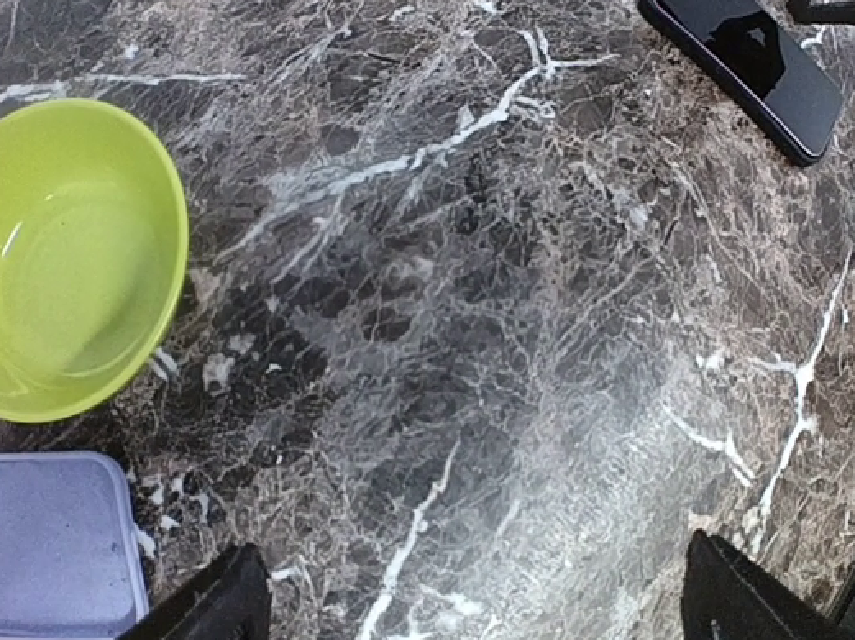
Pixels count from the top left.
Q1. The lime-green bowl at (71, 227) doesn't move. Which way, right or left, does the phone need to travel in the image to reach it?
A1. left

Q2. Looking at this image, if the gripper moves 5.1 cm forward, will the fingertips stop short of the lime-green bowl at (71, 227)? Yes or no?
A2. yes

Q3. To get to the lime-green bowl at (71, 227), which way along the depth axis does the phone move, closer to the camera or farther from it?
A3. closer

